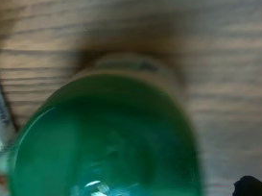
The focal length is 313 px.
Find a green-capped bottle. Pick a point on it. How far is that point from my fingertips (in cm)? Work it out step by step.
Where the fingertips would meet: at (103, 191), depth ~ 9.5 cm
Green-capped bottle: at (106, 160), depth ~ 9.6 cm
Forward = object depth - fingertip depth = 9.6 - 9.5 = 0.1 cm
Right of the fingertips ~ 0.1 cm
Down from the fingertips ~ -0.9 cm
Total distance = sqrt(forward**2 + right**2 + down**2) = sqrt(0.1**2 + 0.1**2 + (-0.9)**2) = 0.9 cm
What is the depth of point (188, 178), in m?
0.094
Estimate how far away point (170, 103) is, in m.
0.102
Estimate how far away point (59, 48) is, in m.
0.180
